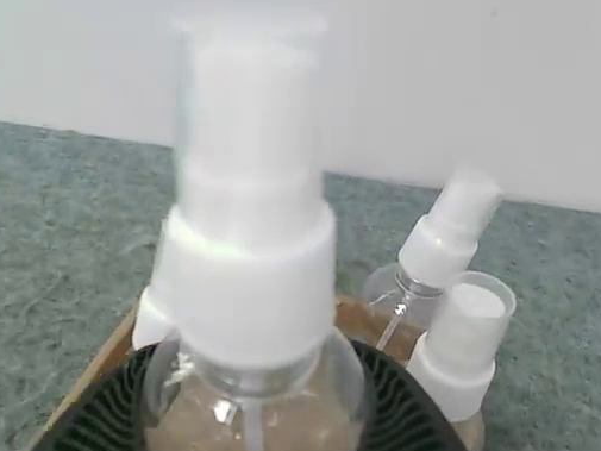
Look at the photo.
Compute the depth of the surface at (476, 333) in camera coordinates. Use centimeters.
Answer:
14.2 centimeters
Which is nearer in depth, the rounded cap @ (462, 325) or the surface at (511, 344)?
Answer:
the rounded cap @ (462, 325)
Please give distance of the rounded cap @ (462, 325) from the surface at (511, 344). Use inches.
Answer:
7.8 inches
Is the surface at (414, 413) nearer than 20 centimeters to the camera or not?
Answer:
yes
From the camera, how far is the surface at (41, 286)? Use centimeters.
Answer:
31.1 centimeters
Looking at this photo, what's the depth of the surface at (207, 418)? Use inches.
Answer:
3.6 inches
